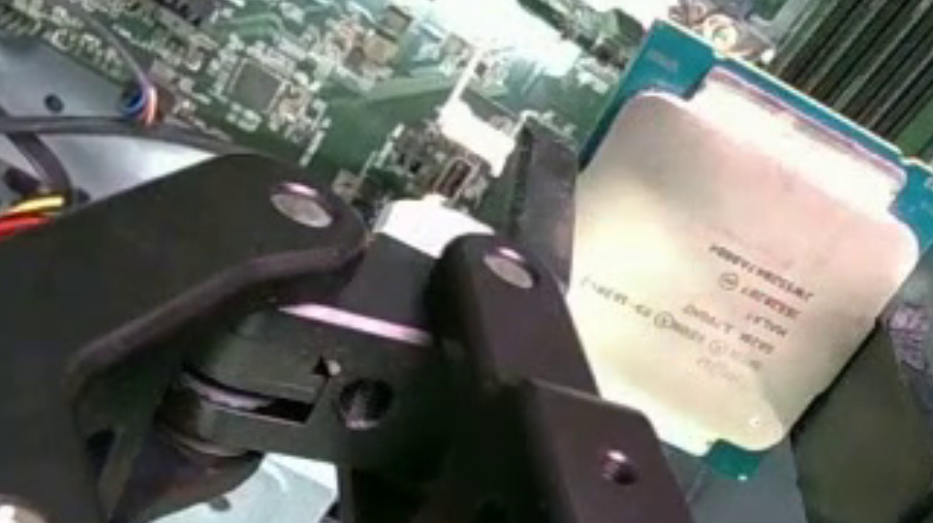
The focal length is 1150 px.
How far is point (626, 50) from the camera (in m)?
0.310
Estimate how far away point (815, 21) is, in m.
0.302
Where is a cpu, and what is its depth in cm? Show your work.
Pixel: (754, 260)
Endpoints: (576, 177), (862, 339)
Apparent span = √((862 − 576)² + (339 − 177)²) = 329 px
Physical span ≈ 4.2 cm
Depth = focal length × physical span / apparent span = 1150 × 4.2 / 329 = 14.7 cm
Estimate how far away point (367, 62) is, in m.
0.313
